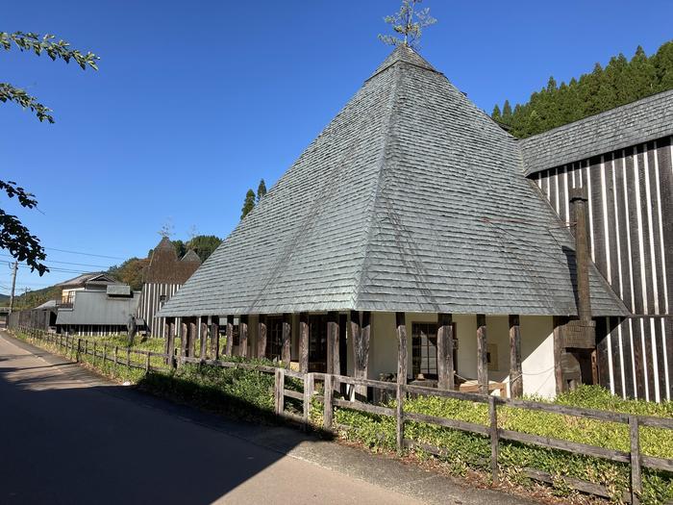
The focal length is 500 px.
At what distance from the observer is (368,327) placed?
9492 mm

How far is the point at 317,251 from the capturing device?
11.7 metres

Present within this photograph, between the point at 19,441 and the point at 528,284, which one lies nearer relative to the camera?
the point at 19,441

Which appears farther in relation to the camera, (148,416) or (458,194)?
(458,194)

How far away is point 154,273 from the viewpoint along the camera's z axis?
4250cm

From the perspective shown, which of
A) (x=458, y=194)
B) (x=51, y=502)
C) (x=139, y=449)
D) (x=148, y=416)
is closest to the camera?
(x=51, y=502)

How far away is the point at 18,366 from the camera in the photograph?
2270 centimetres

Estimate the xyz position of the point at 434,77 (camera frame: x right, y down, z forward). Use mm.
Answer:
(3456, -6197, 17625)

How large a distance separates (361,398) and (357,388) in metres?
0.25

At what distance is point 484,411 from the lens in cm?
892

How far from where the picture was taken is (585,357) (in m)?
12.6

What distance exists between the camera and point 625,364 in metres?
12.0

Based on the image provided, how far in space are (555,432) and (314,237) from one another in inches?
276

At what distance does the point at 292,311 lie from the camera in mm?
10469

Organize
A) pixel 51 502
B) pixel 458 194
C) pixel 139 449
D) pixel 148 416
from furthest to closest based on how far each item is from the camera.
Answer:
1. pixel 458 194
2. pixel 148 416
3. pixel 139 449
4. pixel 51 502

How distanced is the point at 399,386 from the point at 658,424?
344 cm

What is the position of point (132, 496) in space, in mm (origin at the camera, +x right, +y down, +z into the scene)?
(-2399, 2867, 5844)

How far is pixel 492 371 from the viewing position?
13.6 metres

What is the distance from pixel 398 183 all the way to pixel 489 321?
16.4 ft

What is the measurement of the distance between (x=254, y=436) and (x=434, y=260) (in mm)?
5048

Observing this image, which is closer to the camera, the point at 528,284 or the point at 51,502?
the point at 51,502

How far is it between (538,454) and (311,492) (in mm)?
2741

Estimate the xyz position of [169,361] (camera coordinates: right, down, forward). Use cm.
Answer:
(-516, 336, 1541)
